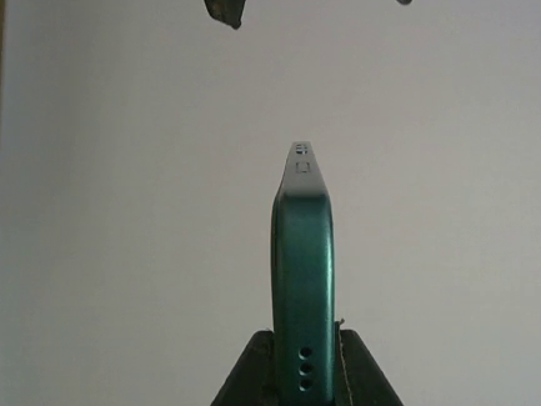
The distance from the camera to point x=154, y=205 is 58.6cm.
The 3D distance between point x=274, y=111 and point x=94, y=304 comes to 30.6cm.
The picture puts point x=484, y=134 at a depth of 57.8cm.
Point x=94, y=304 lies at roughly 57.4cm from the camera.
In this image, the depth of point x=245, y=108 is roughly 59.5cm.
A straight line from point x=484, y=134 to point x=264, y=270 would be 31.2cm long.
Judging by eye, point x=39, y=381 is 56.5cm from the camera.
